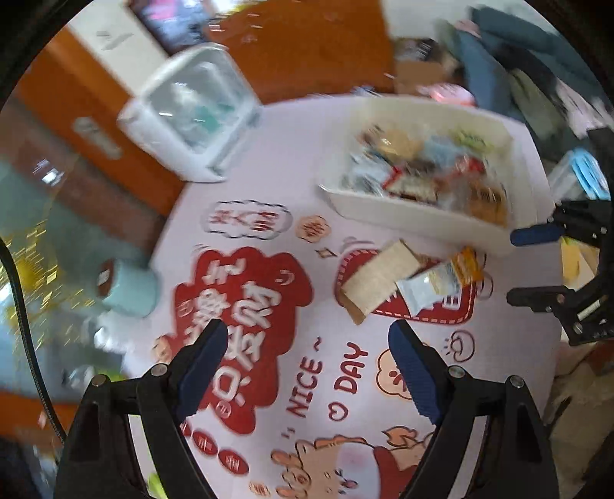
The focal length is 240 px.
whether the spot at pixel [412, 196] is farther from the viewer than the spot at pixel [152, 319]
No
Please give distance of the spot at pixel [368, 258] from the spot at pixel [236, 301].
Roughly 230 mm
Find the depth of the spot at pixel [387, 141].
Roughly 350 mm
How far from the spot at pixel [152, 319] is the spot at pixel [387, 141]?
Roughly 600 mm
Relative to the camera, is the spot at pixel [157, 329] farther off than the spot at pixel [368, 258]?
Yes
